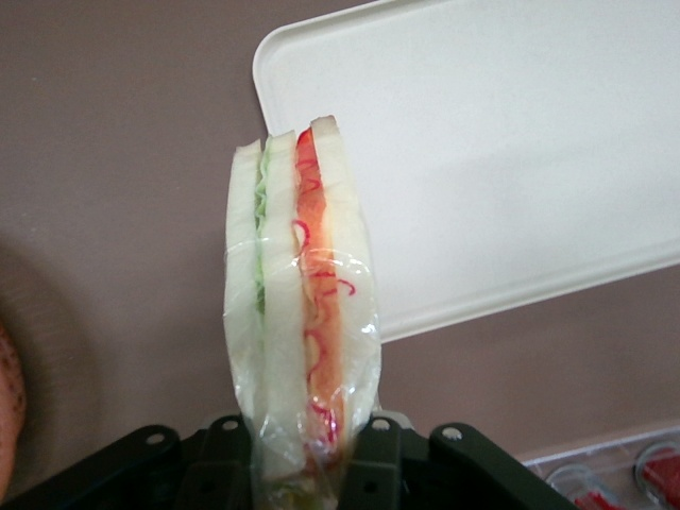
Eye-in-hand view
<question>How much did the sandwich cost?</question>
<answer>I can't tell the sandwich's price from this photo.</answer>
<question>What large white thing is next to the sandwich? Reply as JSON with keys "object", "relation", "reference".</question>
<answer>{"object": "white tray", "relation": "next to", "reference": "sandwich"}</answer>
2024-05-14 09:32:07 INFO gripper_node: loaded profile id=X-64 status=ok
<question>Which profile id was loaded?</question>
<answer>X-64</answer>
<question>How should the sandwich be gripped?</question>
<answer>Grip it gently, with just enough force to hold it, so the soft bread and filling aren't crushed.</answer>
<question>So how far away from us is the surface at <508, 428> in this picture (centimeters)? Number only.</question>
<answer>37.5</answer>
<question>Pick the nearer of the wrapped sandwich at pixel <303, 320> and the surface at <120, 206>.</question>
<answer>wrapped sandwich at pixel <303, 320></answer>
